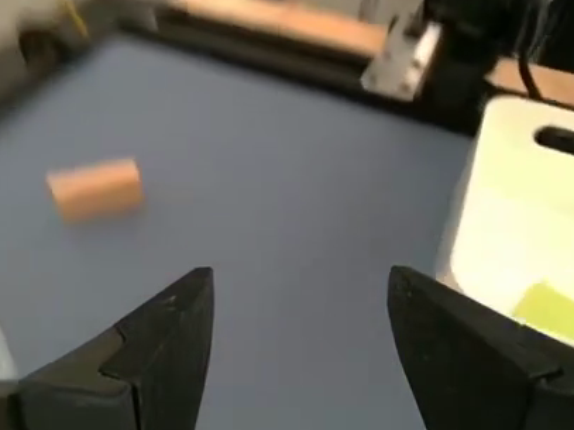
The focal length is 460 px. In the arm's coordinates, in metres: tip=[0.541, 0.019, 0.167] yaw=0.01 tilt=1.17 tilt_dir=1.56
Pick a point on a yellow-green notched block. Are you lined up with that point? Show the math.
Yellow-green notched block: pixel (547, 309)
Where the gripper would land if it went straight down: below the image
Error right in the image: about 0.136 m
Error up in the image: about 0.064 m
Image right, in the arm's axes = (cos(yaw), sin(yaw)) = (cos(0.01), sin(0.01)) = (1.000, 0.010)
Image up, in the arm's axes = (-sin(yaw), cos(yaw)) = (-0.010, 1.000)
Move = error right * image right + error up * image up = 0.136 * (1.000, 0.010) + 0.064 * (-0.010, 1.000) = (0.135, 0.065) m
Target = tip + move = (0.541, 0.019) + (0.135, 0.065) = (0.676, 0.084) m
Length of the move = sqrt(0.135^2 + 0.065^2) = 0.150 m
Lined up (within 0.02 m)? 0.150 >= 0.02, so no
